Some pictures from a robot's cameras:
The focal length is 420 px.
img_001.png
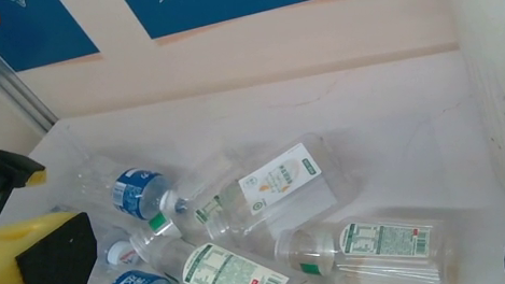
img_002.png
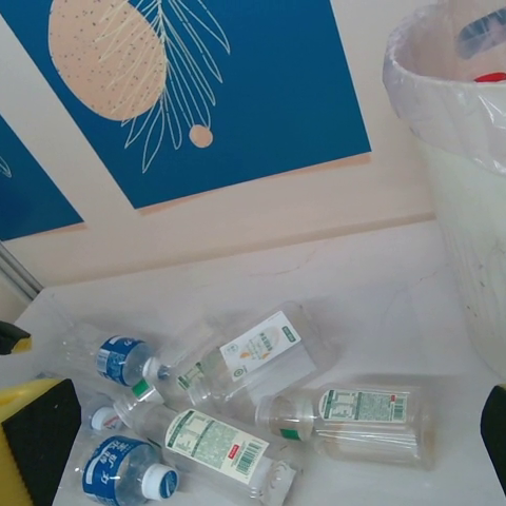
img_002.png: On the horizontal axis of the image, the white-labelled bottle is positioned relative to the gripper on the right.
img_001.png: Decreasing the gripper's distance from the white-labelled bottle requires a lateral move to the right.
